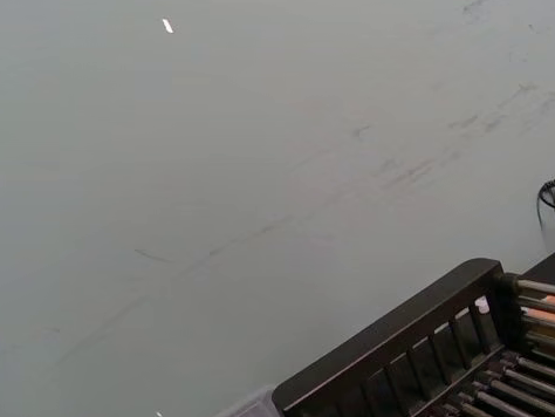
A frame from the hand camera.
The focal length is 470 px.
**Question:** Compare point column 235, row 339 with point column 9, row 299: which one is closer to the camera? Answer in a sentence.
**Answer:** Out of point column 235, row 339 and point column 9, row 299, closest to the camera is point column 9, row 299.

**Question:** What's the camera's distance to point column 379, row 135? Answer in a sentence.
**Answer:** Point column 379, row 135 appears at a camera distance of 46.8 cm.

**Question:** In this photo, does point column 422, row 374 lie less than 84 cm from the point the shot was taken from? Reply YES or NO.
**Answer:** YES

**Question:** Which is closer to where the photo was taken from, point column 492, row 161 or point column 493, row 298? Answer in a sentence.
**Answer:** Measured from the camera, the closer of point column 492, row 161 and point column 493, row 298 is point column 493, row 298.

